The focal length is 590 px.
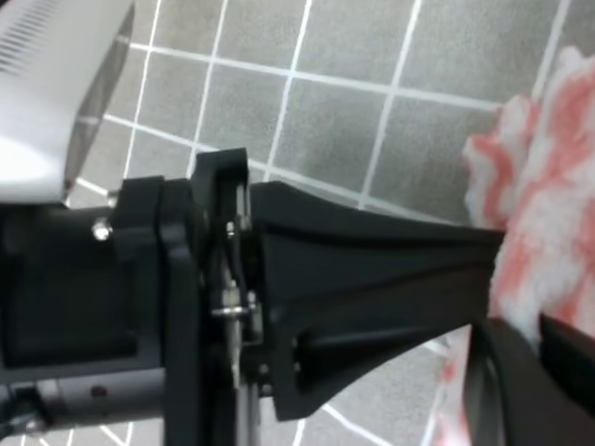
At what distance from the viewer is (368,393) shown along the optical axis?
0.20 meters

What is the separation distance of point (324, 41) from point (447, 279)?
11.9 centimetres

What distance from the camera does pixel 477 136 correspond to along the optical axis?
177mm

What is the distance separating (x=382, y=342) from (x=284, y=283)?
0.089 ft

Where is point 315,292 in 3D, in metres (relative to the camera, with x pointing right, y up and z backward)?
(0.004, -0.016, -0.130)

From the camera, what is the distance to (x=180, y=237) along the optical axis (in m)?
0.11

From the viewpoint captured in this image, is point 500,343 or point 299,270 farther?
point 299,270

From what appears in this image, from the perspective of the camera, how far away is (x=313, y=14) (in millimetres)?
225

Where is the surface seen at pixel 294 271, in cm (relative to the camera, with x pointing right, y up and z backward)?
(-0.1, -1.1, -13.2)

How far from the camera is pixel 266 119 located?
0.24 m

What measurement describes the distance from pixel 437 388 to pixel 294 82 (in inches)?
4.86

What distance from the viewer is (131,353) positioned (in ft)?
0.37

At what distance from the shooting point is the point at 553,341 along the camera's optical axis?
0.332 feet

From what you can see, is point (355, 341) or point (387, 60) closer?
point (355, 341)

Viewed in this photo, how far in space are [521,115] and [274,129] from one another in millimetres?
97

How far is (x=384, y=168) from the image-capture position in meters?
0.20

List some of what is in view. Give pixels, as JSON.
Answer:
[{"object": "towel", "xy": [557, 182]}]

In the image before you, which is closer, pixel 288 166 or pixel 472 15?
pixel 472 15
